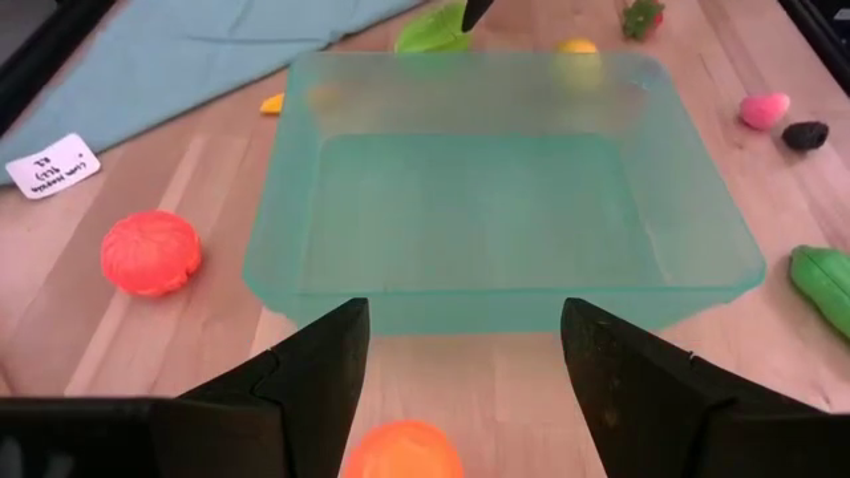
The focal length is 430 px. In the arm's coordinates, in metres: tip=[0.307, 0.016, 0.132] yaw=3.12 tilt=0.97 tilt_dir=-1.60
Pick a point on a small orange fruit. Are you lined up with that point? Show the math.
Small orange fruit: at (405, 449)
Going straight down, the gripper lands at: (444, 436)
Offset right in the picture: about -0.019 m
Offset up in the picture: about -0.013 m
Picture right, in the arm's axes = (cos(yaw), sin(yaw)) = (cos(3.12), sin(3.12)) = (-1.000, 0.022)
Picture up, in the arm's axes = (-sin(yaw), cos(yaw)) = (-0.022, -1.000)
Move = offset right * picture right + offset up * picture up = -0.019 * (-1.000, 0.022) + (-0.013) * (-0.022, -1.000) = (0.019, 0.013) m
New position = tip + move = (0.307, 0.016) + (0.019, 0.013) = (0.326, 0.029) m
Length of the move = sqrt(0.019^2 + 0.013^2) = 0.023 m
Lined up (within 0.02 m)? 0.023 >= 0.02, so no
